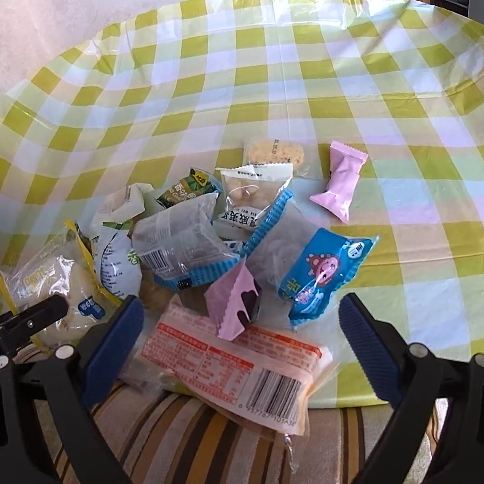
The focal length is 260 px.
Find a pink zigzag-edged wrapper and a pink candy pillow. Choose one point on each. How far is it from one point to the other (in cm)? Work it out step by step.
Pink zigzag-edged wrapper: pixel (232, 308), depth ≈ 11.2 cm
Pink candy pillow: pixel (342, 180), depth ≈ 20.7 cm
Offset across the image ≈ 11.8 cm
Depth offset = 20.7 - 11.2 = 9.5 cm
Distance = sqrt(offset across the image^2 + depth offset^2) = sqrt(11.8^2 + 9.5^2) = 15.1 cm
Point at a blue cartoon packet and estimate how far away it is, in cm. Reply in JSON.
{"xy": [321, 274], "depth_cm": 14.6}
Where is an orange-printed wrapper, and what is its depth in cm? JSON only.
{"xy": [235, 367], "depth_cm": 11.6}
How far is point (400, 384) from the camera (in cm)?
5.7
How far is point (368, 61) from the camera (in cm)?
33.4
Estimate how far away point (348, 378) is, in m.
0.141
